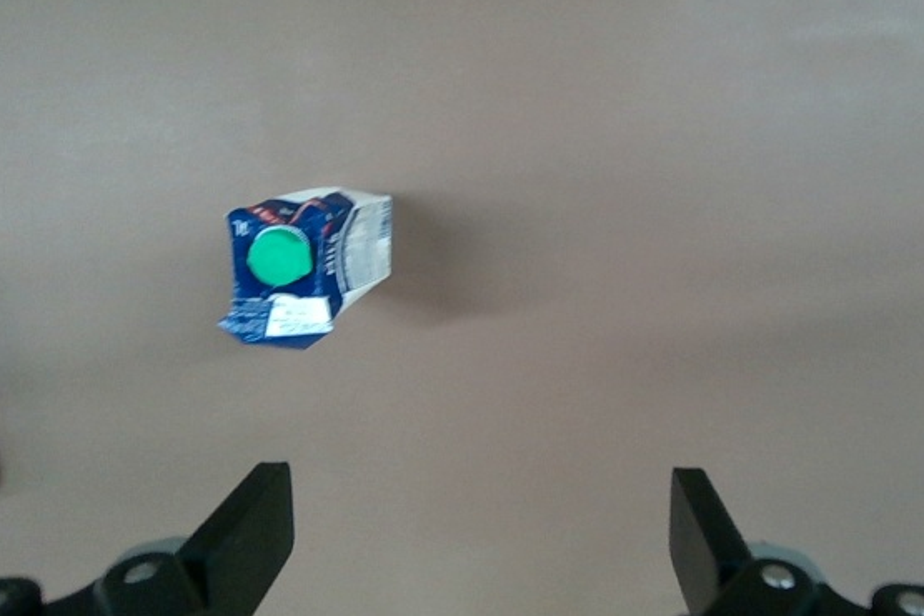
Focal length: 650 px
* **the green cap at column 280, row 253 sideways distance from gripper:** 12.9 cm left
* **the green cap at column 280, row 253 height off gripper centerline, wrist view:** 3.3 cm up
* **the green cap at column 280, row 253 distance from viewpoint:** 36.4 cm
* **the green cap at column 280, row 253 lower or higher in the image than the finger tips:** higher
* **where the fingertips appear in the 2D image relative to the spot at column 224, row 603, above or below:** above
